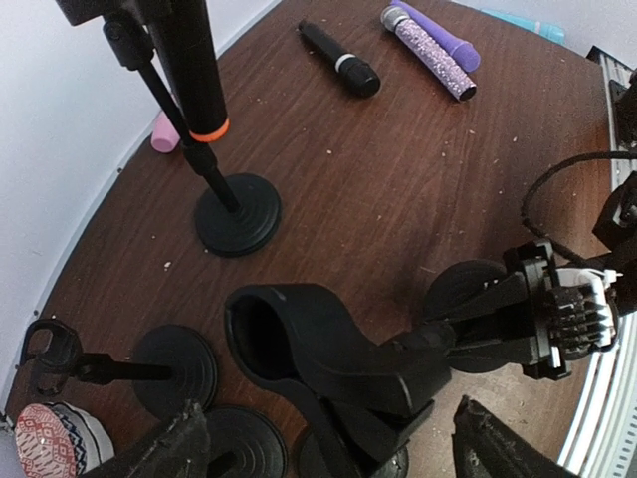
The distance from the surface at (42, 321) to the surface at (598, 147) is 0.707 m.
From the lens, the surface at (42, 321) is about 0.154 m away.
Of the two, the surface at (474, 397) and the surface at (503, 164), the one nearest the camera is the surface at (474, 397).
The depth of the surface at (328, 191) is 0.405 m.
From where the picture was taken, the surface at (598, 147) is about 0.411 m away.
